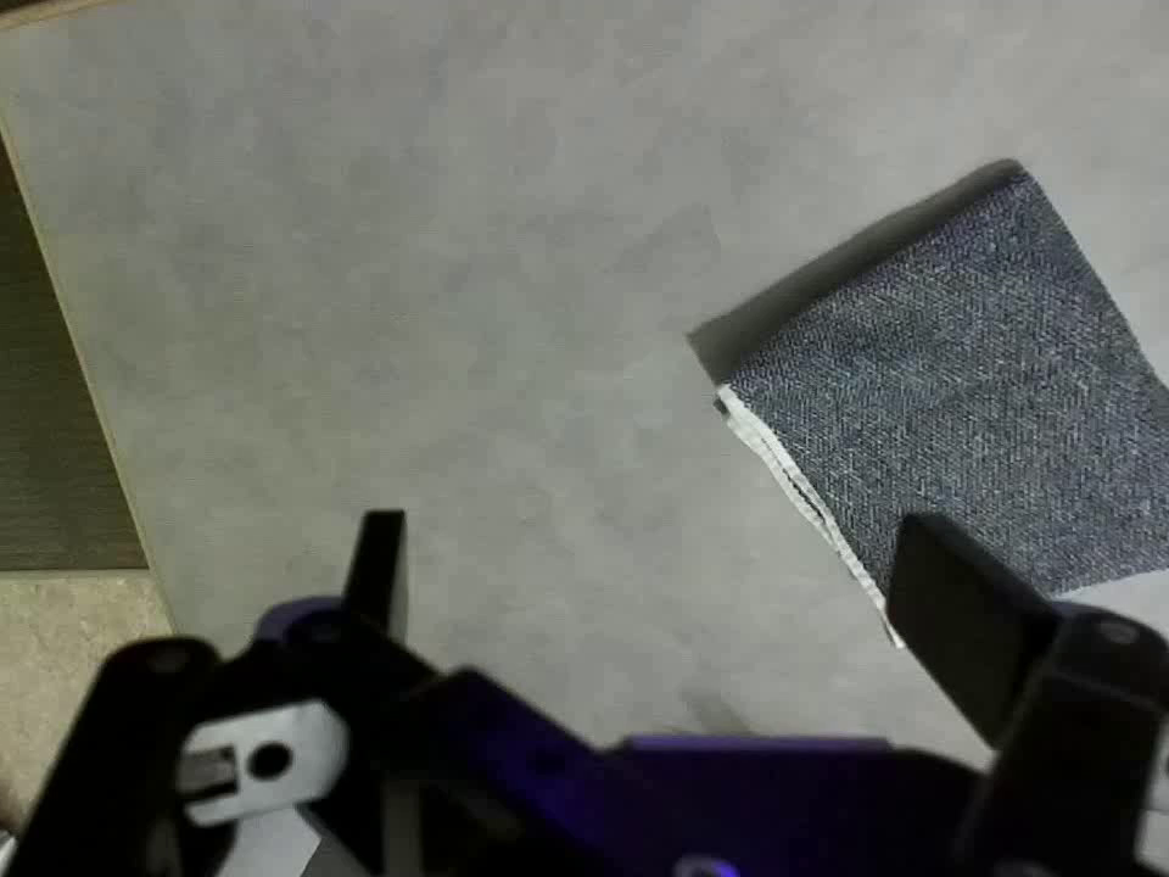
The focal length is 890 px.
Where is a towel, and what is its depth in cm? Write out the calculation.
Location: (999, 391)
Endpoints: (844, 243), (1068, 591)
Apparent size = sqrt((1068 - 844)^2 + (591 - 243)^2) = 414 px
Actual size: about 26.6 cm
Depth = focal length * actual size / apparent size = 890 * 26.6 / 414 = 57.2 cm
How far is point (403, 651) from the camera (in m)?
0.111
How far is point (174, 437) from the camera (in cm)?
73.7
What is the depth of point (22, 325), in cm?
159.4
